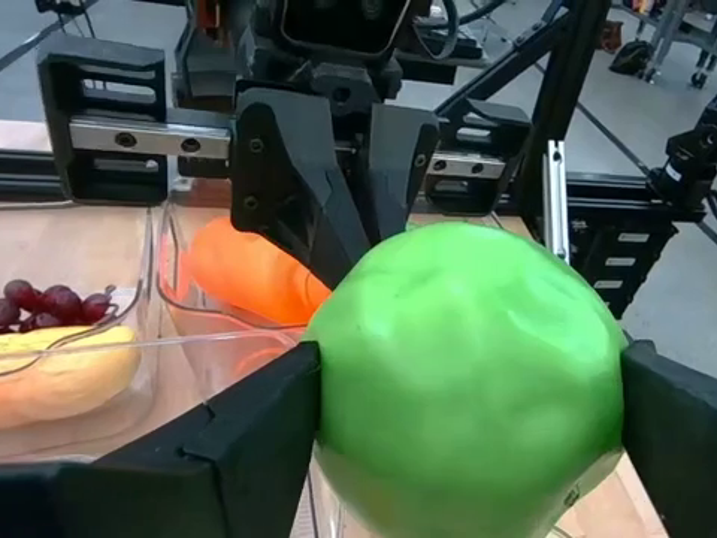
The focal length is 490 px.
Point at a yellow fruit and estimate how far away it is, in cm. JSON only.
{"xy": [27, 387], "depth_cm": 28.0}
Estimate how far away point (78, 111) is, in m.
0.154
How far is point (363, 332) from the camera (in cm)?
9.4
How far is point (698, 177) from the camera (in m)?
0.650
